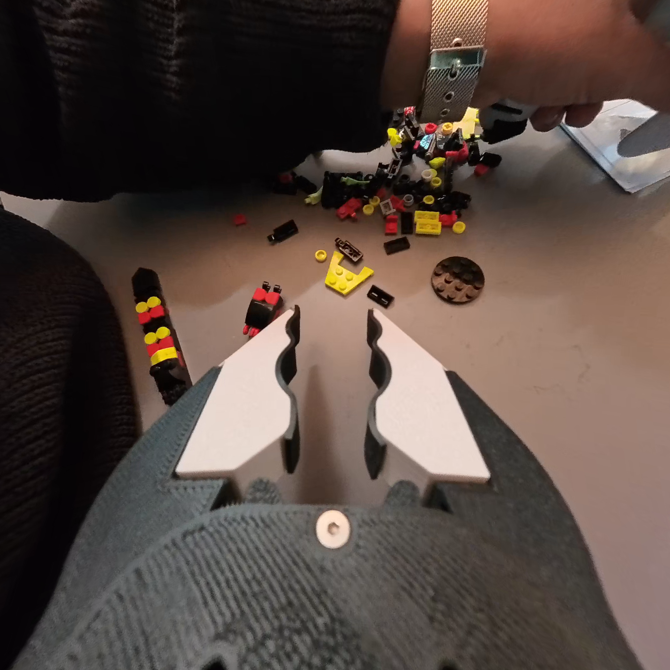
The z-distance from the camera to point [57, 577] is 137 mm.
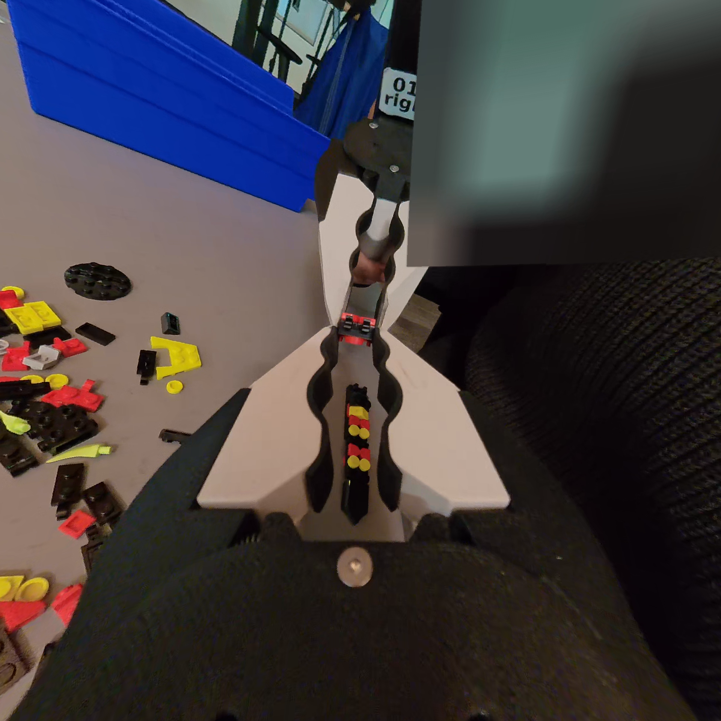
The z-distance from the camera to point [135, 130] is 304 mm.
